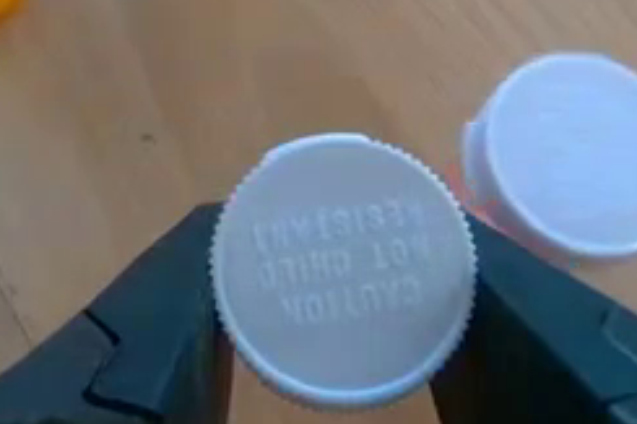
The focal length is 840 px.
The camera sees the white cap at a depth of 8.5 cm.
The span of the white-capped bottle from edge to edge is 2.6 cm.
